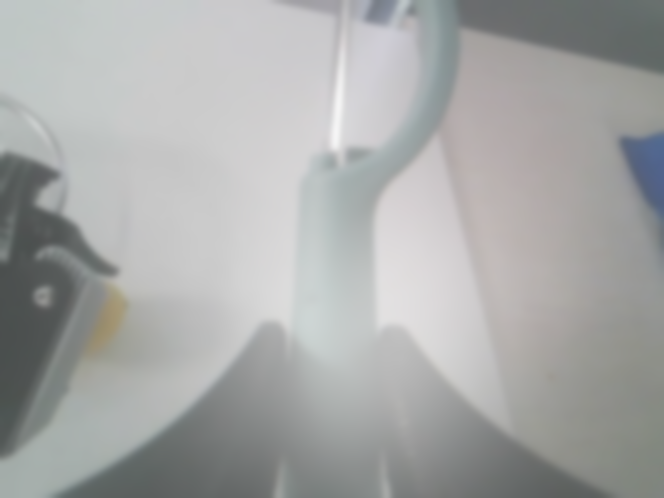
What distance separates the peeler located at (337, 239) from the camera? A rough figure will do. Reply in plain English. The estimated depth of the peeler located at (337, 239) from the camera is 105mm.
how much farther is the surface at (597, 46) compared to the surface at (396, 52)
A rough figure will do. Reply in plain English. Depth-wise, the surface at (597, 46) exceeds the surface at (396, 52) by 265mm.
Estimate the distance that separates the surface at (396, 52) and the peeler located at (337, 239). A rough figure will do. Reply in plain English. distance from the surface at (396, 52) to the peeler located at (337, 239) is roughly 651mm
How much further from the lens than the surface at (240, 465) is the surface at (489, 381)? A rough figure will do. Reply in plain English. Relative to the camera, the surface at (489, 381) is deeper than the surface at (240, 465) by 416mm.
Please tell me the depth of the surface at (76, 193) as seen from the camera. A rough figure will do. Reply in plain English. From the lens, the surface at (76, 193) is about 453mm away.
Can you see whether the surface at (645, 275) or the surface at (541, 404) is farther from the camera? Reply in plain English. Of the two, the surface at (645, 275) and the surface at (541, 404), the farther is the surface at (645, 275).
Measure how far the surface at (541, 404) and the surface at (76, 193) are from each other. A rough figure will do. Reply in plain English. The straight-line distance between the surface at (541, 404) and the surface at (76, 193) is 475mm.
